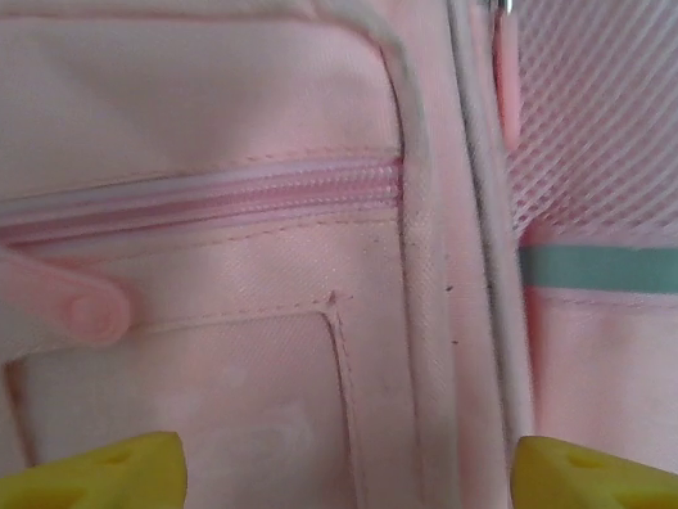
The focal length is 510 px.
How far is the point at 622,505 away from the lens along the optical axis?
6.6cm

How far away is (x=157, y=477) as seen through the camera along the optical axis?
82 mm

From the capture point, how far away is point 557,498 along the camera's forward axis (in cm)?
7.5

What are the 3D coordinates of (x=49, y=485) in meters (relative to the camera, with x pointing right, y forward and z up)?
(-0.042, 0.071, -0.033)

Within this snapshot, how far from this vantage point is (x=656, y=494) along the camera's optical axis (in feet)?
0.228

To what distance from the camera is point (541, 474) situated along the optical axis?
0.267ft

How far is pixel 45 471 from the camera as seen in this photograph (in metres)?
0.074

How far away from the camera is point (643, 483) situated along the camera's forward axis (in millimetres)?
70

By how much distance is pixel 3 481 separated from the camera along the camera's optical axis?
0.233ft

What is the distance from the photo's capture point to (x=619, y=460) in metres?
0.078
